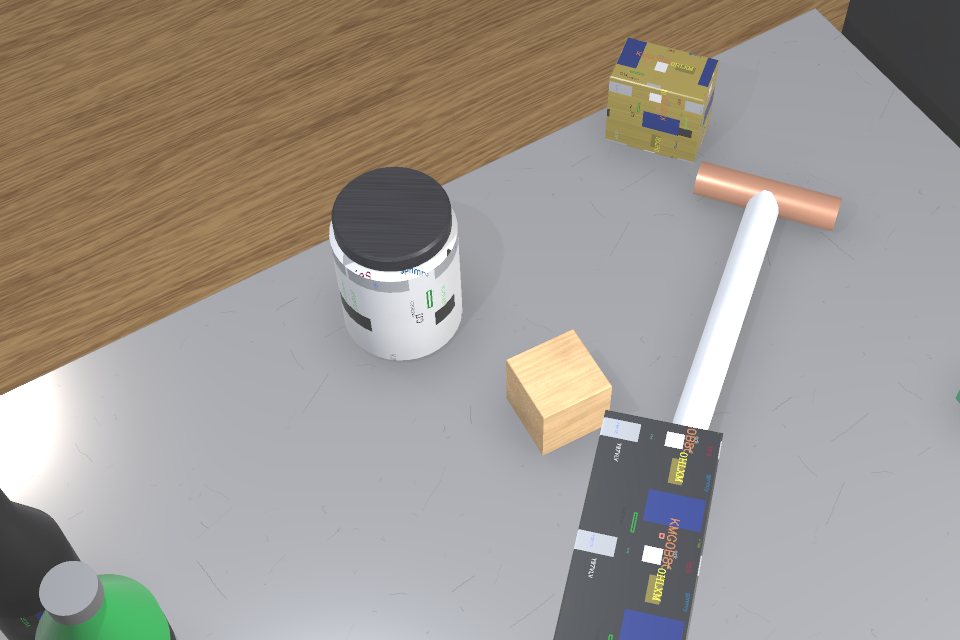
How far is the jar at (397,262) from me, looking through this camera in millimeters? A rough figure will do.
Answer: Approximately 942 mm
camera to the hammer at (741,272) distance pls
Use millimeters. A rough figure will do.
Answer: Approximately 1050 mm
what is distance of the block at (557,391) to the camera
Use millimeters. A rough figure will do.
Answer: Approximately 965 mm
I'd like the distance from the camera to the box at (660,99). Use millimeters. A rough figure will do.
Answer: Approximately 1093 mm
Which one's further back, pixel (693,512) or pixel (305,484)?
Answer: Pixel (305,484)
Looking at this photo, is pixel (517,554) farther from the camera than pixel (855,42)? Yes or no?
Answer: No
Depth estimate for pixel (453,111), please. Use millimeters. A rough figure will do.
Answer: Approximately 2139 mm
